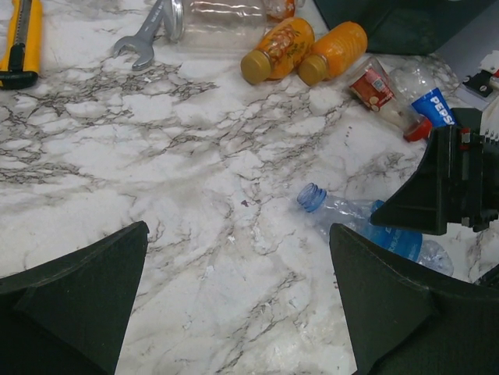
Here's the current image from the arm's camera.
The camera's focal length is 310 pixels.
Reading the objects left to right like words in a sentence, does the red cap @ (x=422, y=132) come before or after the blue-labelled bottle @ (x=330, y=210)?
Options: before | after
after
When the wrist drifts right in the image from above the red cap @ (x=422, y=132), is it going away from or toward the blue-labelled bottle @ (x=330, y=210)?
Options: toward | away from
away from
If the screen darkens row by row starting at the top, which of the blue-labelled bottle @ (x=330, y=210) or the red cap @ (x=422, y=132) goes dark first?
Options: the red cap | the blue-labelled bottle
the red cap
